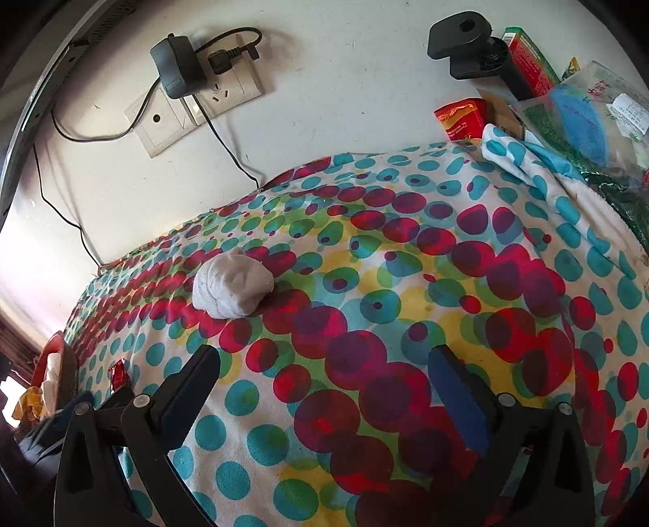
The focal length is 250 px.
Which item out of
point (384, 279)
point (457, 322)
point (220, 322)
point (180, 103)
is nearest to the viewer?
point (457, 322)

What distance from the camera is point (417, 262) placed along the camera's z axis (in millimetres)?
153

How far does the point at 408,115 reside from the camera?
241 mm

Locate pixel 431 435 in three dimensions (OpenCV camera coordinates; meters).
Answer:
(0.049, 0.072, 0.088)

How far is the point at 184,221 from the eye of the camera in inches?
13.12

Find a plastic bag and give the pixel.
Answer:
(587, 118)

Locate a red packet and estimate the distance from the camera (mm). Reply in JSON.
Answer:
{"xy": [463, 115], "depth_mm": 222}

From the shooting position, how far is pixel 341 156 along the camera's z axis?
281mm

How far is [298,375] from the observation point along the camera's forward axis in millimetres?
132

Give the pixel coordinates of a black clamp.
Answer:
(466, 39)

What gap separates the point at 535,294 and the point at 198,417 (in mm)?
214

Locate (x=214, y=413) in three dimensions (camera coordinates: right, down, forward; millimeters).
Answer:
(-68, 87, 129)

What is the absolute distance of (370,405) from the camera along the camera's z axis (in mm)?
108

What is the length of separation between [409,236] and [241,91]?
23.1cm

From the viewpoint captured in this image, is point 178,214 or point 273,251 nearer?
point 273,251

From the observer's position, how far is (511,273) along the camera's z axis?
0.12 meters

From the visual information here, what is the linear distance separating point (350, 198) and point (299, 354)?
15.2cm

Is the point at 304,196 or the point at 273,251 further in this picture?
the point at 304,196

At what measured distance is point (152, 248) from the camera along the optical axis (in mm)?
333

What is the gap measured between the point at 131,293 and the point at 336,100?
35.7 cm
